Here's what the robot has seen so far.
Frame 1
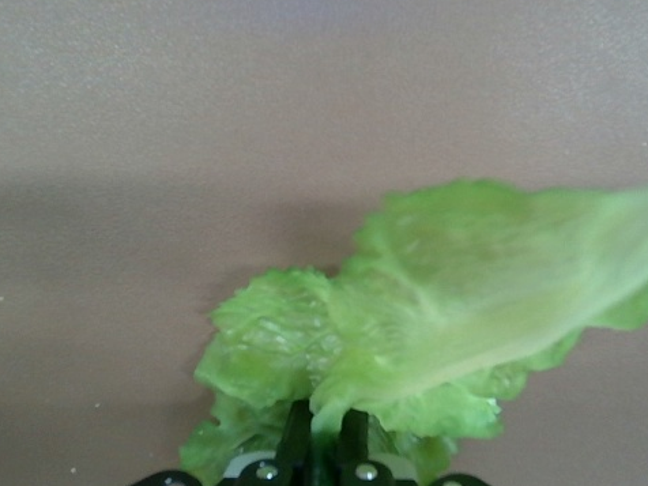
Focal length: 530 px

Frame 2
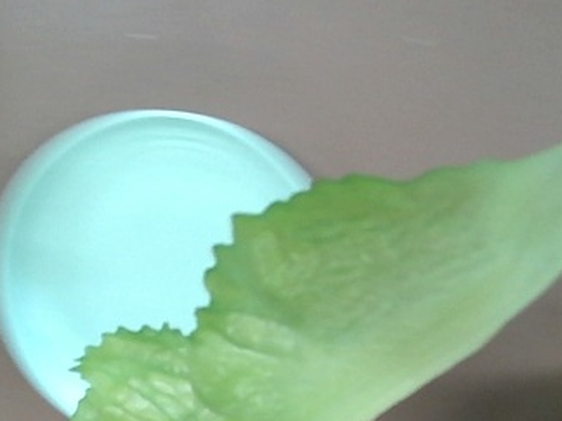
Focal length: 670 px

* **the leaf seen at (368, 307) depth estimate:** 0.149m.
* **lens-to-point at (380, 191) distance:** 0.156m.
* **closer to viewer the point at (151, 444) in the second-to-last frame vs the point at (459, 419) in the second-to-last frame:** The point at (459, 419) in the second-to-last frame.
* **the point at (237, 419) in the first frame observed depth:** 0.150m.
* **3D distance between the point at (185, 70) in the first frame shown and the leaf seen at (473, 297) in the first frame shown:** 0.097m.
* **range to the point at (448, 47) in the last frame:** 0.365m.
